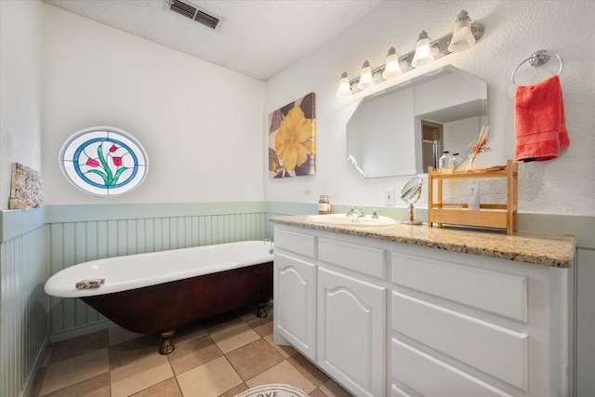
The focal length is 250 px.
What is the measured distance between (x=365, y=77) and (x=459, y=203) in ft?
3.47

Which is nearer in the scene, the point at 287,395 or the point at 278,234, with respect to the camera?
the point at 287,395

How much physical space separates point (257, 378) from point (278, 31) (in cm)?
256

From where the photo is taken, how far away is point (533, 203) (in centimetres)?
115

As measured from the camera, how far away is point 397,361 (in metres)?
1.05

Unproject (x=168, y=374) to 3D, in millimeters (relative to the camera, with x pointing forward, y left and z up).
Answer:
(1507, 785, -1072)

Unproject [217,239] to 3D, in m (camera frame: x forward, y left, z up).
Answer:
(2.66, 0.87, -0.44)

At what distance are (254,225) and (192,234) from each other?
2.31ft

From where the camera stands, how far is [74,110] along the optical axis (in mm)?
1942

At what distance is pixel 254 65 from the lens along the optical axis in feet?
8.65

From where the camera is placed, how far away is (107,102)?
6.78 ft

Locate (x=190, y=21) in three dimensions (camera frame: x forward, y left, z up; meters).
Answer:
(1.99, 0.86, 1.42)

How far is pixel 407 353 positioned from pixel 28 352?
6.69 ft

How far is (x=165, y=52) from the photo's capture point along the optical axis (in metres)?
2.33

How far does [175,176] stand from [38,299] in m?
1.30

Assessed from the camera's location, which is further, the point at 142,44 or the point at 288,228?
the point at 142,44

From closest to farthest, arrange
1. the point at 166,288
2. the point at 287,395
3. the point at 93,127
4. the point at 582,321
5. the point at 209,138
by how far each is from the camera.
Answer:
the point at 582,321, the point at 287,395, the point at 166,288, the point at 93,127, the point at 209,138

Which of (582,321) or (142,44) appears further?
(142,44)

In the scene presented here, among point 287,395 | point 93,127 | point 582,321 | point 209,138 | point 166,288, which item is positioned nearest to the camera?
point 582,321

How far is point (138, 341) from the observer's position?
72.9 inches

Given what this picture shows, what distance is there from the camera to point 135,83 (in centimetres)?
219

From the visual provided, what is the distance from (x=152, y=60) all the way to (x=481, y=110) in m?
2.62

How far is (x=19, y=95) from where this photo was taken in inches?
53.2
